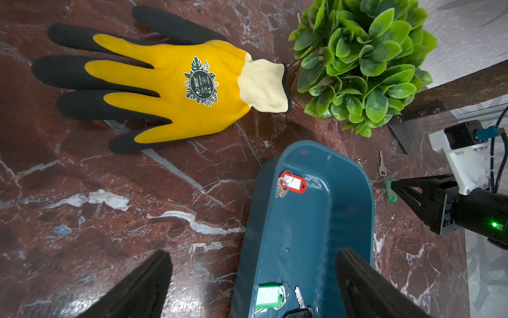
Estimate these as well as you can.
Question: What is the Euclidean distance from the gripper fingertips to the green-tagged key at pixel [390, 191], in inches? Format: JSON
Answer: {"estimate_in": 15.9}

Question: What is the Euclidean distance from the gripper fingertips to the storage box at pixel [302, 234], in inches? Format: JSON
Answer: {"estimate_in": 7.2}

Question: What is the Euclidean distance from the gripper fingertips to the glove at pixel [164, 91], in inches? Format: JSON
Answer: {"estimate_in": 6.4}

